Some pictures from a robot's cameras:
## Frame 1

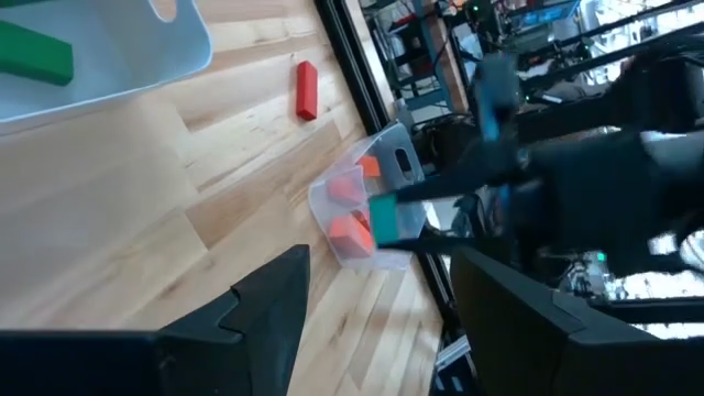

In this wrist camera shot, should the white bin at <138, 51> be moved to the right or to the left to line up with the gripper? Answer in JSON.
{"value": "right"}
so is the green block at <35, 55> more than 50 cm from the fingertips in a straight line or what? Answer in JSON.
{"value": false}
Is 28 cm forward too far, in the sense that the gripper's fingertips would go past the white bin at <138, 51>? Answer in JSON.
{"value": true}
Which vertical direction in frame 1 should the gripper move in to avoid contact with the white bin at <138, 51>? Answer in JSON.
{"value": "down"}
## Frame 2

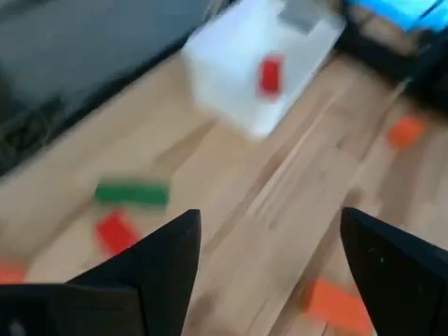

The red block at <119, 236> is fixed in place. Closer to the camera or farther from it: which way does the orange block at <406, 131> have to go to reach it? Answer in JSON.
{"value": "closer"}
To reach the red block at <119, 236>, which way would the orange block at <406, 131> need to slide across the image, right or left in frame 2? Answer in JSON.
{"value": "left"}
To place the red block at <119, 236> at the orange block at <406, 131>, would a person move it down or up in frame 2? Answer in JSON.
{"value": "up"}
